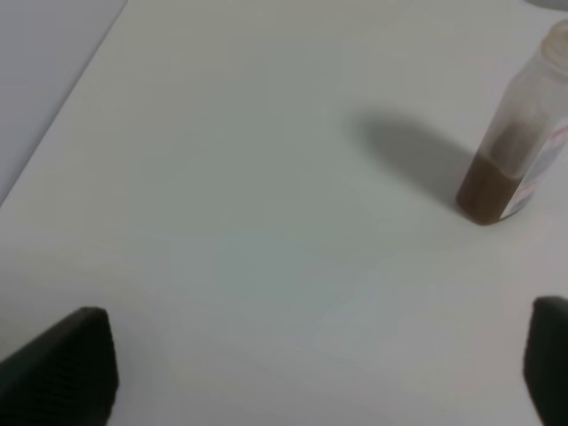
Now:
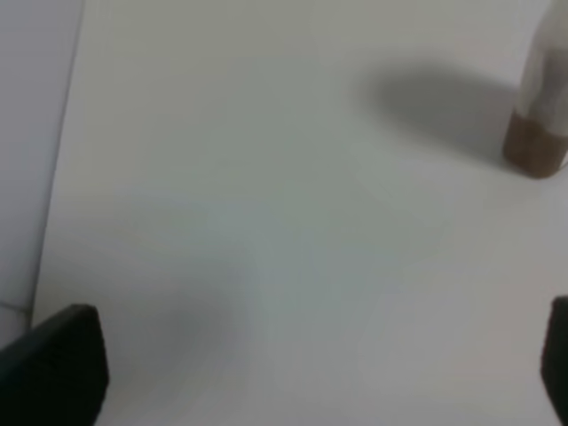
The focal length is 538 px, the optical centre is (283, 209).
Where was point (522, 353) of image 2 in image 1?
[443, 344]
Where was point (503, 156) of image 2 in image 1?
[456, 202]
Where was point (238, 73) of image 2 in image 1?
[257, 89]
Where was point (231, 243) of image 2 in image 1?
[216, 206]
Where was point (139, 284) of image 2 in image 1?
[123, 216]
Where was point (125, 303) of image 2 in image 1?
[105, 227]
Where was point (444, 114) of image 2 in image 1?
[417, 162]
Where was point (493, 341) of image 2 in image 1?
[422, 330]
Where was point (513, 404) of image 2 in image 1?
[428, 380]
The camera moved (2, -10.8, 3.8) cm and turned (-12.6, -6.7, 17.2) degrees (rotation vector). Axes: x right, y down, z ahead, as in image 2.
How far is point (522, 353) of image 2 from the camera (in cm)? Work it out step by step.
In image 1: (443, 344)
Lens distortion: small
Corrected for the turn = (443, 344) rotated by (12.6, 6.7, -17.2) degrees = (526, 164)
Disparity in y = 164 - 353 = -189 px
Pixels from centre = 164 - 209 = -45 px
Depth = (focal length * move down - pixels from centre * move ahead) / disparity = (538 * (-10.8) - (-45) * 3.8) / (-189) = (-5810.4 - (-171)) / (-189) = -5639.4 / (-189) = 29.8 cm
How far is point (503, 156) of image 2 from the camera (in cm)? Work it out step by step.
In image 1: (456, 202)
Lens distortion: small
Corrected for the turn = (456, 202) rotated by (12.6, 6.7, -17.2) degrees = (507, 14)
Disparity in y = 14 - 156 = -142 px
Pixels from centre = 14 - 209 = -195 px
Depth = (focal length * move down - pixels from centre * move ahead) / disparity = (538 * (-10.8) - (-195) * 3.8) / (-142) = (-5810.4 - (-741)) / (-142) = -5069.4 / (-142) = 35.7 cm
